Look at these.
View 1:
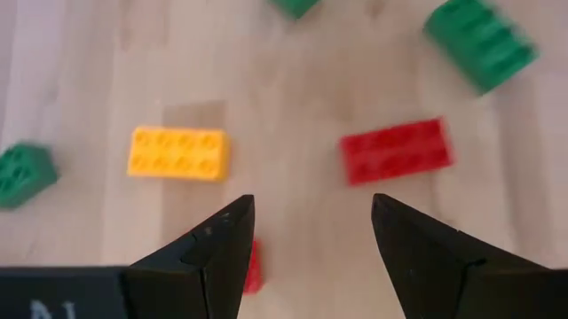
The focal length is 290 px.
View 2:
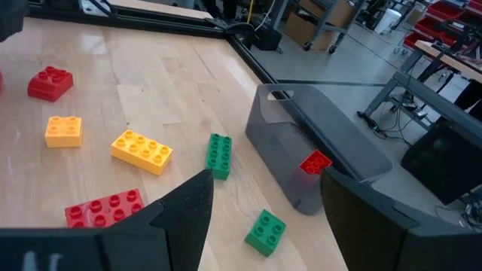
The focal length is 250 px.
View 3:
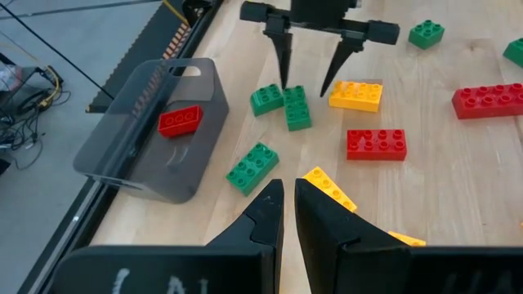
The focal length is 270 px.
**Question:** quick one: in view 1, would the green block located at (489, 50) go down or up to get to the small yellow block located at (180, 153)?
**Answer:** Down.

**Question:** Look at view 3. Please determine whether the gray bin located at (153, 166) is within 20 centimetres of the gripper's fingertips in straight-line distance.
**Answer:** No.

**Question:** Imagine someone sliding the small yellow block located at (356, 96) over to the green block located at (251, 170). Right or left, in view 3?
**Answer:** Left.

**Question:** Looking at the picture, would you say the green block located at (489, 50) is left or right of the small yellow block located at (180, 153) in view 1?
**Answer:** Right.

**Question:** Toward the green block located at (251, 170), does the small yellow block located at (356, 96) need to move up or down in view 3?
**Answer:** Down.

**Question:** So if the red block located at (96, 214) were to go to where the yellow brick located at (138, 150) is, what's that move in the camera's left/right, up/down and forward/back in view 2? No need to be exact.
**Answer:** Right 1 centimetre / up 6 centimetres / forward 6 centimetres.

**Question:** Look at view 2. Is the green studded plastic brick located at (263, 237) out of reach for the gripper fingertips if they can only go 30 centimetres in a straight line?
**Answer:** No.

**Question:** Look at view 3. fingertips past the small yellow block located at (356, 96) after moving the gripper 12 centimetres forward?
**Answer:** No.

